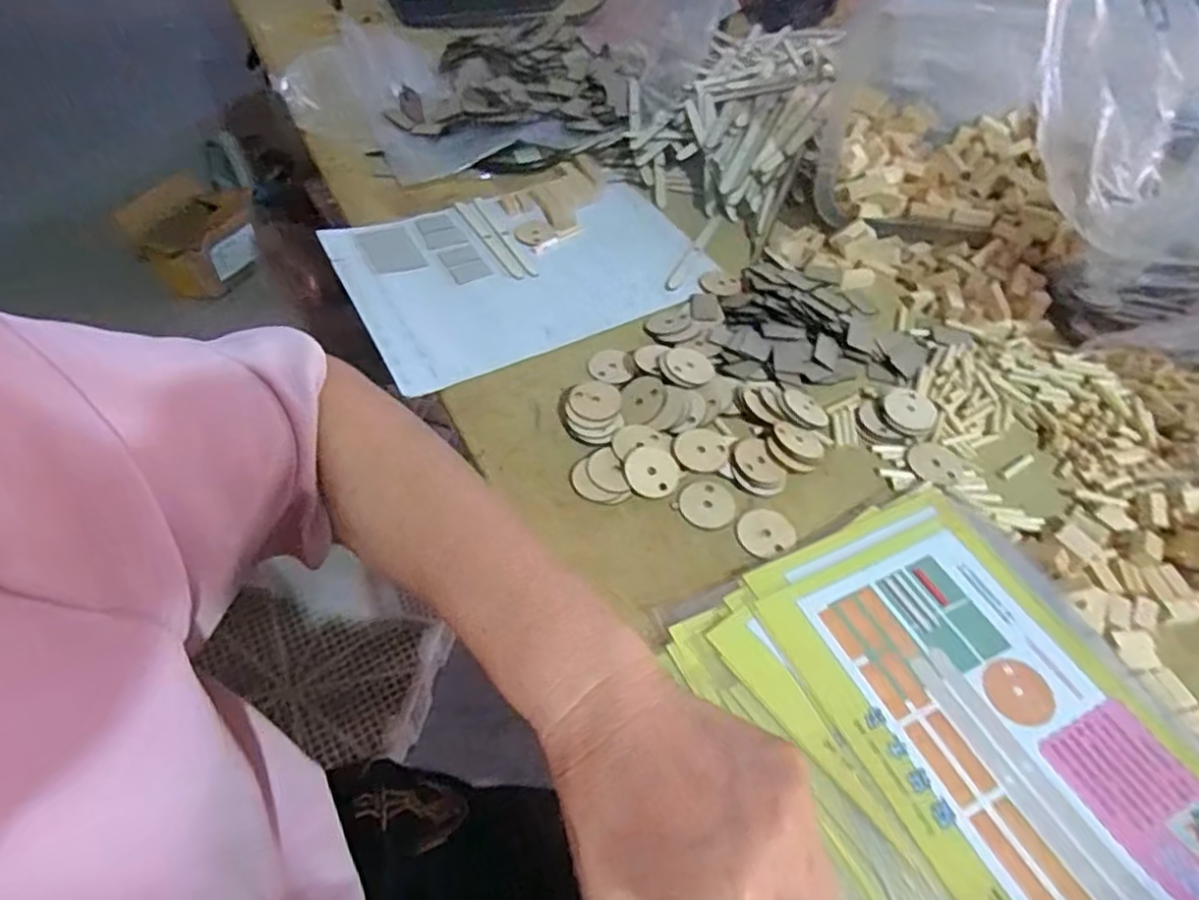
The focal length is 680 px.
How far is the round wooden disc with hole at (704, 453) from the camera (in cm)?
43.7
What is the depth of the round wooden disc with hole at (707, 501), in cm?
42.3
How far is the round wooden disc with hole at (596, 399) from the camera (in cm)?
45.4
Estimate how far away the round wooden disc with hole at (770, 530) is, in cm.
41.1
